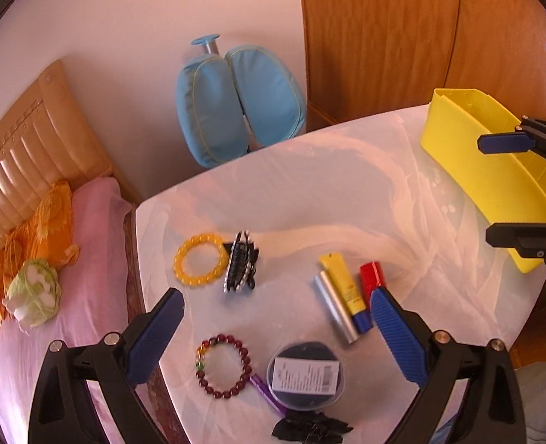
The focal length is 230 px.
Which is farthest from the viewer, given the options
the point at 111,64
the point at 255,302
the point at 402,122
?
the point at 111,64

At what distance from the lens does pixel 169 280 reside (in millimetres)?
273

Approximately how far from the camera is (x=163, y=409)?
45.2 centimetres

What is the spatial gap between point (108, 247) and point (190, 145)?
434 millimetres

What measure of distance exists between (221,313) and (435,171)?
40.0 centimetres

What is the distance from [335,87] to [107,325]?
4.064 ft

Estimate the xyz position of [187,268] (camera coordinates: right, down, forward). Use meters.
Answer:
(-0.110, 0.060, 0.280)

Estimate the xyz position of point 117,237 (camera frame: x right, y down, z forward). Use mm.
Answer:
(-570, 54, 707)

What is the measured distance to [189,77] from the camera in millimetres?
548

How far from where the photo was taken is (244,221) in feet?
1.019

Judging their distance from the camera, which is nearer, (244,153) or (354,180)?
(354,180)

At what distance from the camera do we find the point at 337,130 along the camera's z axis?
1.320 feet

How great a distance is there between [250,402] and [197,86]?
73.1 cm

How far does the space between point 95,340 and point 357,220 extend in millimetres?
686

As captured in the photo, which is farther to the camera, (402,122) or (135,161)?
(135,161)

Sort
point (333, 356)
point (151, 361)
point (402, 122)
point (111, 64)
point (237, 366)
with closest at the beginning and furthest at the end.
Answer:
point (151, 361) → point (333, 356) → point (237, 366) → point (402, 122) → point (111, 64)

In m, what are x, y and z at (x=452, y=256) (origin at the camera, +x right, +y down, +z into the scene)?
(0.242, 0.046, 0.240)

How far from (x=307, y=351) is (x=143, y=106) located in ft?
3.501

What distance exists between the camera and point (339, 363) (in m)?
0.181

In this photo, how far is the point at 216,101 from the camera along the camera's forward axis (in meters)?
0.627

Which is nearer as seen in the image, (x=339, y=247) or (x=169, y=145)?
(x=339, y=247)

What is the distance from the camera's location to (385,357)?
7.55 inches

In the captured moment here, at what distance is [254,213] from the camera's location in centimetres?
31.6
